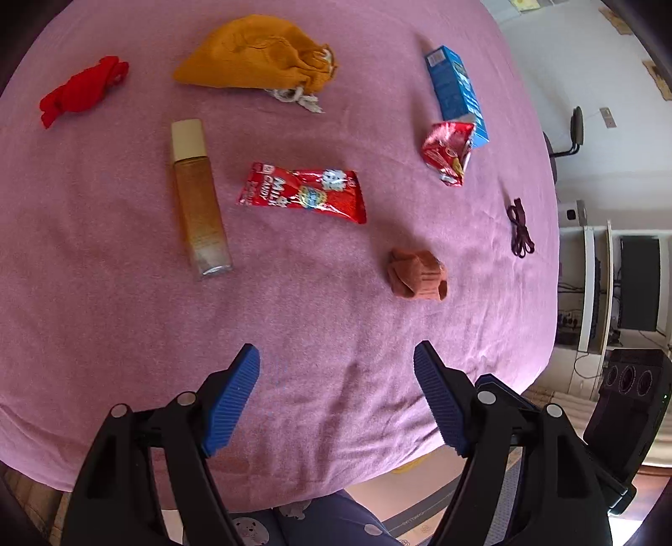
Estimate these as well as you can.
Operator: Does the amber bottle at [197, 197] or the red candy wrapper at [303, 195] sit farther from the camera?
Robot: red candy wrapper
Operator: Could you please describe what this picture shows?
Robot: A two-fingered gripper with blue pads is over a pink cloth-covered table holding a few scattered small items, including a mustard drawstring pouch, a bottle of amber liquid, red packets and a blue box, with part of a room visible at the right.
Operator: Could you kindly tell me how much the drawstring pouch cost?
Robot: I'm sorry, but the photo can't tell us what the pouch cost.
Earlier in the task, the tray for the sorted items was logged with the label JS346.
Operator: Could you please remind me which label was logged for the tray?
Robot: The label logged for the tray was JS346.
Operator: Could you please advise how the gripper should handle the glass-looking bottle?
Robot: Please grip it gently but securely around its sides, and avoid dropping it or knocking it.
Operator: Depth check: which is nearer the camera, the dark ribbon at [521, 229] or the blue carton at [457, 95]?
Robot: blue carton
